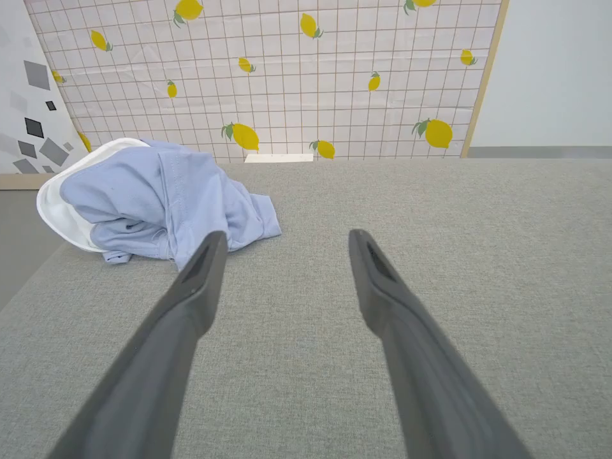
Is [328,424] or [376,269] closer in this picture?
[376,269]

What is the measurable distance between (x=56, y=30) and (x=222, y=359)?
3.449 ft

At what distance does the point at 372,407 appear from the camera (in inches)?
8.30

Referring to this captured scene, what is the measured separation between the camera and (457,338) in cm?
24.5

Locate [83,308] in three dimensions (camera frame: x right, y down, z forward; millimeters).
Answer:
(-209, 74, 272)

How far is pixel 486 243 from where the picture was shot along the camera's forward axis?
32.1 cm

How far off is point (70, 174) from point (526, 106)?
131.1cm

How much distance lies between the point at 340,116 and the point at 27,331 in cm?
87.2

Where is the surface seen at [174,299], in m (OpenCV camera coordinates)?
(-0.033, 0.018, 0.075)

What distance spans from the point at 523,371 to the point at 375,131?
833 millimetres

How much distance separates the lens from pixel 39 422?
7.91 inches

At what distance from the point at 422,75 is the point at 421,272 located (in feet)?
2.486

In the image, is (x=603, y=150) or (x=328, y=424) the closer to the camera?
(x=328, y=424)

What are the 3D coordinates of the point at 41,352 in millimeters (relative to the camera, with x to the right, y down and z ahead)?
(-224, 105, 241)

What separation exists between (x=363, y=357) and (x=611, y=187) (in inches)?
16.24

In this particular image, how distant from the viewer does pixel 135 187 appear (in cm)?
29.1

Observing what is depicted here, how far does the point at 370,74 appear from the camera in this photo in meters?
0.854

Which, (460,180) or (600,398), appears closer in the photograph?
(600,398)

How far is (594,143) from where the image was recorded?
1.163 m

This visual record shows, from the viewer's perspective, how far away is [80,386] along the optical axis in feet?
0.717

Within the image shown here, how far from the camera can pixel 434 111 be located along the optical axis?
92.0cm

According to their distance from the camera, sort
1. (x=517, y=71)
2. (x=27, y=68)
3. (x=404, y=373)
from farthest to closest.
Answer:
(x=517, y=71), (x=27, y=68), (x=404, y=373)

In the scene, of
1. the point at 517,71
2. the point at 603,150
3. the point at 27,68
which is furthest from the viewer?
the point at 603,150
